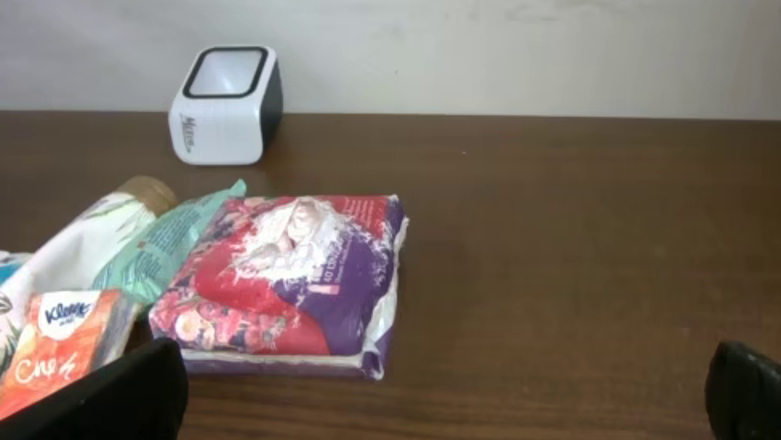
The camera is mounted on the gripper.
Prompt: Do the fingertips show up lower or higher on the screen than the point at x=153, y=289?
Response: lower

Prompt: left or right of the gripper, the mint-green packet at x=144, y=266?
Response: left

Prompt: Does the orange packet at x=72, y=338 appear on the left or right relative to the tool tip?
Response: left

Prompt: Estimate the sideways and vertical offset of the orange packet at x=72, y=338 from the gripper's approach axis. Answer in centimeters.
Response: 19.1 left and 11.4 down

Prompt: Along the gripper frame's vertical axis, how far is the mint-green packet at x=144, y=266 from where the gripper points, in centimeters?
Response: 10.4 down

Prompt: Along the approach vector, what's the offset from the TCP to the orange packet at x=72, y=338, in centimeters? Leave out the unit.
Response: 13.5

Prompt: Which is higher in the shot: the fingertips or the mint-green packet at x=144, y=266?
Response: the mint-green packet at x=144, y=266

